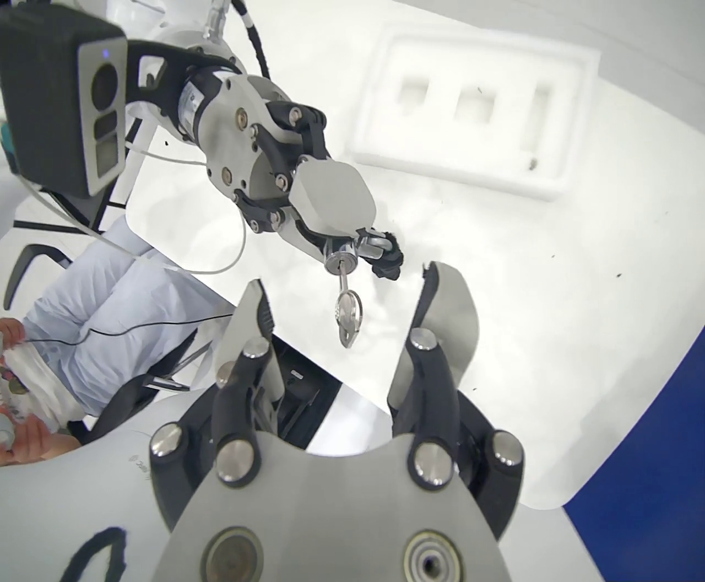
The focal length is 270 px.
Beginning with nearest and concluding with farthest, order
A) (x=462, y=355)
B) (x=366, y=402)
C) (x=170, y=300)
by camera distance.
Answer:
(x=462, y=355)
(x=170, y=300)
(x=366, y=402)

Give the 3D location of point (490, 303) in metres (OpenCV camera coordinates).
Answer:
(0.217, 0.039, 0.392)

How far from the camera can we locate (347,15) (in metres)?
0.432

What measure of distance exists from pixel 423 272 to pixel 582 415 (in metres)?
0.316

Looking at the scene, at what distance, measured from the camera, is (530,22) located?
87.3 cm

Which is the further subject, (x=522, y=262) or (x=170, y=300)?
(x=170, y=300)

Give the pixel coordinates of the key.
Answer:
[349, 314]

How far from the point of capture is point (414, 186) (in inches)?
16.46

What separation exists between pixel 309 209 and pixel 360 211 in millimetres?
33

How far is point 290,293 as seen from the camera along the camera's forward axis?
474 millimetres

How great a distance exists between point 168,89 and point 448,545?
0.845 feet

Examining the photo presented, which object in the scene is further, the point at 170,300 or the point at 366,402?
the point at 366,402

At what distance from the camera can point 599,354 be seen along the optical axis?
1.160 feet

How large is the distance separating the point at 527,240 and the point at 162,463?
1.491ft

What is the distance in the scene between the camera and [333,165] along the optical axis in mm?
152

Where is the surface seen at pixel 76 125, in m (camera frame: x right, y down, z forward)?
(-0.105, -0.059, 0.094)

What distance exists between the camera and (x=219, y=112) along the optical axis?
0.165m

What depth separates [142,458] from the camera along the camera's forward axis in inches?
11.92
